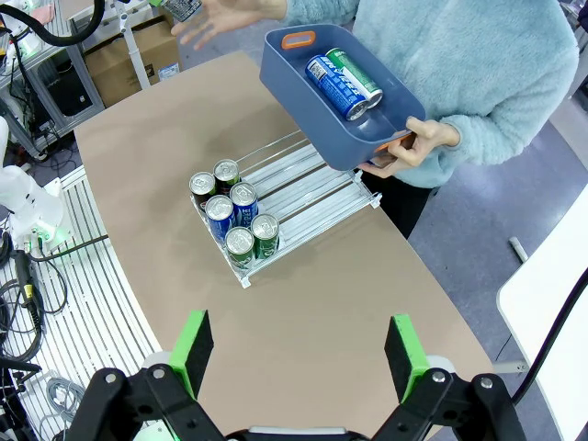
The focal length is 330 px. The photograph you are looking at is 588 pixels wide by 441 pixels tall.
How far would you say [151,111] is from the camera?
84.9cm

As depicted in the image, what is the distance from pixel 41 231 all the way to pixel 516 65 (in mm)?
1197

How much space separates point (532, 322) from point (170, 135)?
3.646 feet

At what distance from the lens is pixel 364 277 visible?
713 mm

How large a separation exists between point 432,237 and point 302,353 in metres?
1.403

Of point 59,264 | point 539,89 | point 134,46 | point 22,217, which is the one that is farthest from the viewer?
point 134,46

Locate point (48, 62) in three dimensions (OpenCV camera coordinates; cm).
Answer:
(-167.0, -112.7, 160.0)

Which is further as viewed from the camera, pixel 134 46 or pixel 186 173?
pixel 134 46

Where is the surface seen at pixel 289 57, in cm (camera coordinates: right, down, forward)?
(-0.6, -32.1, 57.0)

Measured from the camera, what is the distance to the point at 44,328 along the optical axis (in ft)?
2.340

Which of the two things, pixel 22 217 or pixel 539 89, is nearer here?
pixel 539 89

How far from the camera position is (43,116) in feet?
5.107

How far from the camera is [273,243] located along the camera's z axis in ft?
2.028

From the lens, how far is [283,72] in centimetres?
50.7

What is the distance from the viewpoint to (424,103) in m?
0.595

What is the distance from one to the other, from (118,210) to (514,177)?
2.439m

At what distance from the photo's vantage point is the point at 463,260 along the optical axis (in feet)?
5.740

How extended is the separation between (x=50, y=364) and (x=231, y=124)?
84.5 centimetres

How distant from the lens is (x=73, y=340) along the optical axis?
717 millimetres

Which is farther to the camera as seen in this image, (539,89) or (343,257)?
(343,257)

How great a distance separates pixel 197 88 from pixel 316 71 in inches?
19.20

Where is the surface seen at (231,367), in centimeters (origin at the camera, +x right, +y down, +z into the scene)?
(-12.5, 28.5, 62.0)

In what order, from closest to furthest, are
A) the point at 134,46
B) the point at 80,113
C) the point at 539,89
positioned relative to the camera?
the point at 539,89 < the point at 134,46 < the point at 80,113
